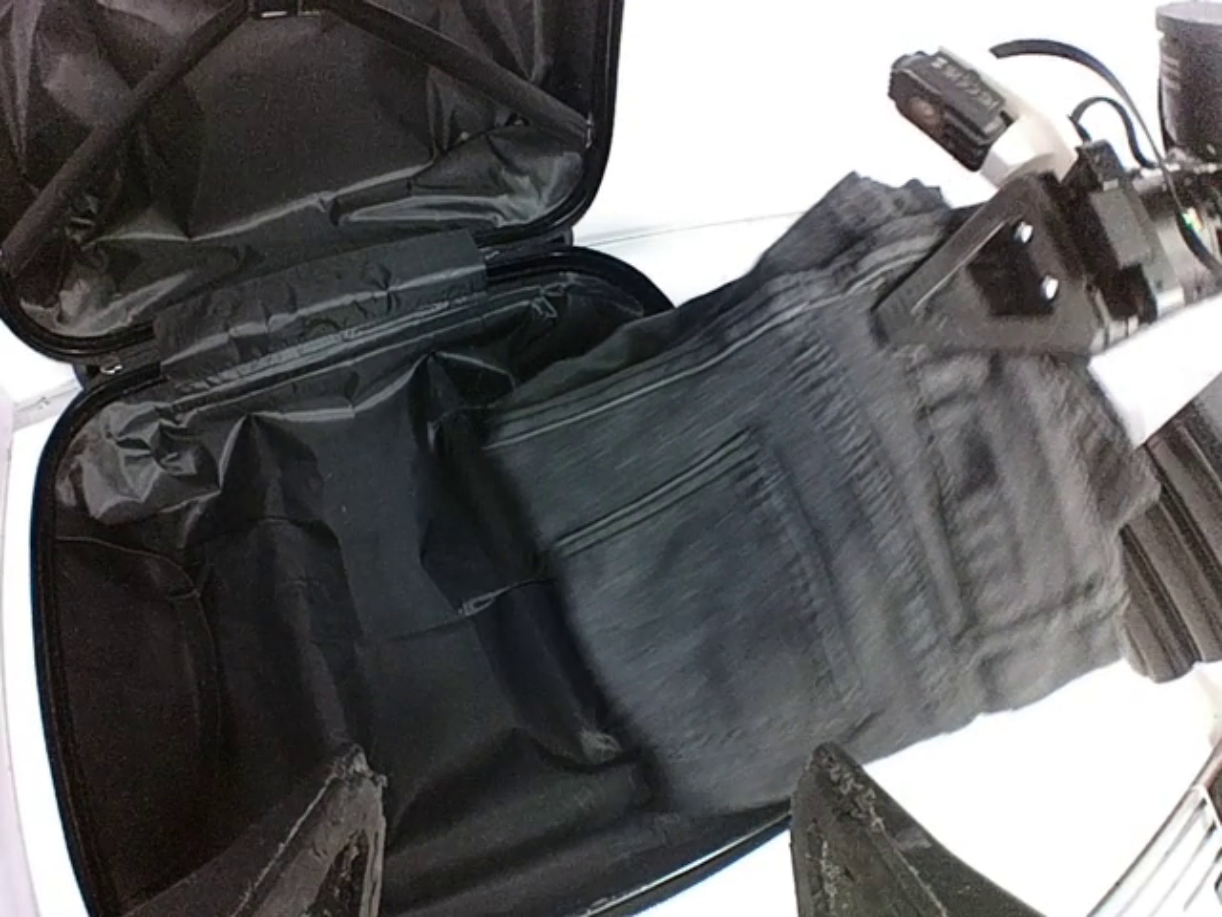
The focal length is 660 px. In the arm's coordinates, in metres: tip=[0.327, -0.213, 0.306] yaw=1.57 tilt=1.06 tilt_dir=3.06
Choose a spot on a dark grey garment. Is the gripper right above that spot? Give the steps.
Dark grey garment: pixel (812, 535)
Where the gripper would land: (529, 827)
Error right in the image ≈ 0.095 m
Error up in the image ≈ 0.096 m
Image right, in the arm's axes = (cos(yaw), sin(yaw)) = (cos(1.57), sin(1.57)) = (0.001, 1.000)
Image up, in the arm's axes = (-sin(yaw), cos(yaw)) = (-1.000, 0.001)
Move = error right × image right + error up × image up = 0.095 × (0.001, 1.000) + 0.096 × (-1.000, 0.001) = (-0.096, 0.095) m
New position = tip + move = (0.327, -0.213) + (-0.096, 0.095) = (0.231, -0.118) m
Distance to move = √((-0.096)² + 0.095²) = 0.135 m
Lined up (within 0.02 m)? 0.135 ≥ 0.02, so no
